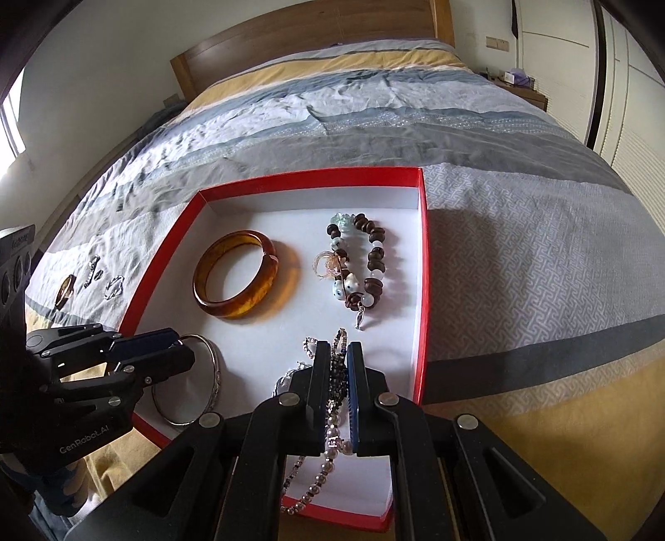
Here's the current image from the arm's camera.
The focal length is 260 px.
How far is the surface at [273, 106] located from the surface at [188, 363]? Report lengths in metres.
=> About 0.681 m
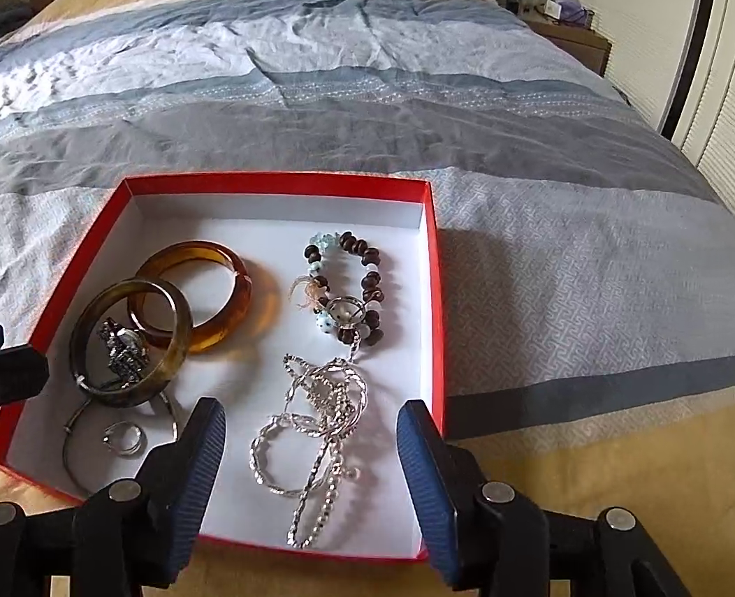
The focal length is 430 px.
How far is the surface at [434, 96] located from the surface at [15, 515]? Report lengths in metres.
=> About 0.485 m
